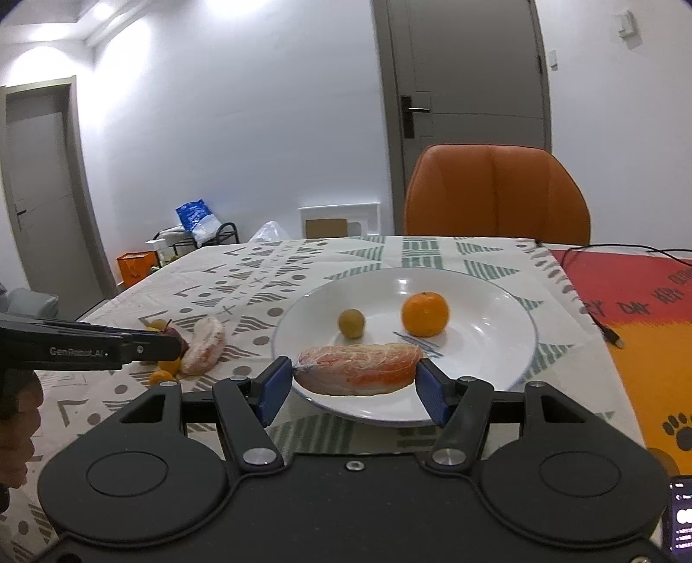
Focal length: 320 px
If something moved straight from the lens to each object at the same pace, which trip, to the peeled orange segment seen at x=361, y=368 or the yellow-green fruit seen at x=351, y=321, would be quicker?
the peeled orange segment

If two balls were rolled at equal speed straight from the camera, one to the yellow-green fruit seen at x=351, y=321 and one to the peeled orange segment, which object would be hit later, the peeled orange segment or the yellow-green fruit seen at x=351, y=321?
the yellow-green fruit

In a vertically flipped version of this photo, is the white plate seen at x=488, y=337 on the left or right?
right

